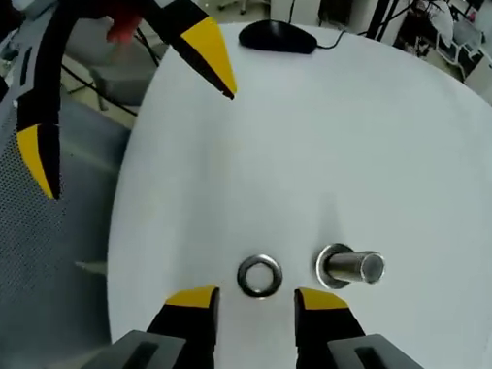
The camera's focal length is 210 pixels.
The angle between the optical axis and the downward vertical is 21°.
